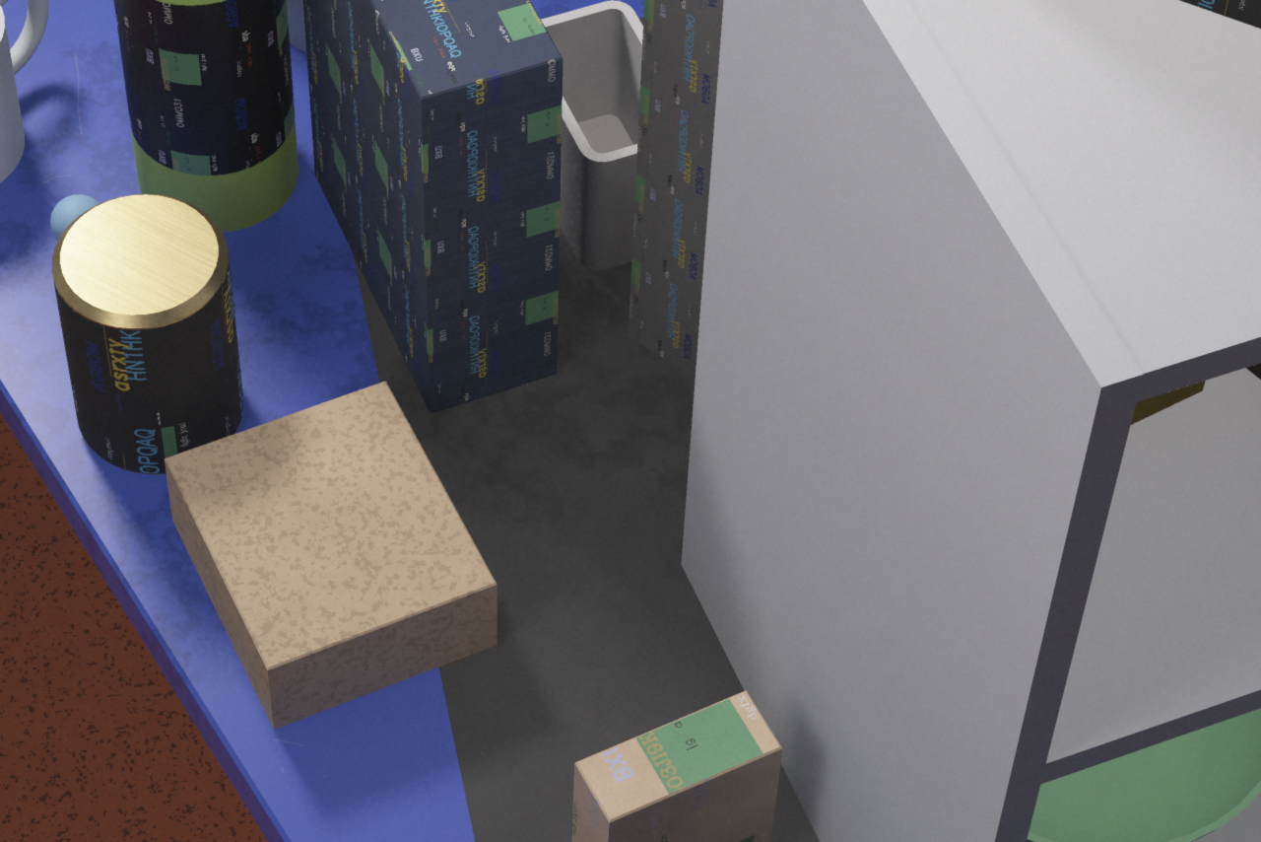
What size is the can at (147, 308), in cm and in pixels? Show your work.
True size ≈ 11.6 cm
Endpoints: (129, 195), (172, 455)
Apparent size = √((172 - 129)² + (455 - 195)²) = 264 px
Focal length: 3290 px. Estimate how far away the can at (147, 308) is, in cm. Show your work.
Depth = focal length · true size / apparent size = 3290 · 11.6 / 264 = 144.6 cm
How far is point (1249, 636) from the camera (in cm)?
114.3
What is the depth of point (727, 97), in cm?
118.2
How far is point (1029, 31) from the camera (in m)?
1.021
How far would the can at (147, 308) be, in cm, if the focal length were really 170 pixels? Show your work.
Depth = focal length · true size / apparent size = 170 · 11.6 / 264 = 7.5 cm
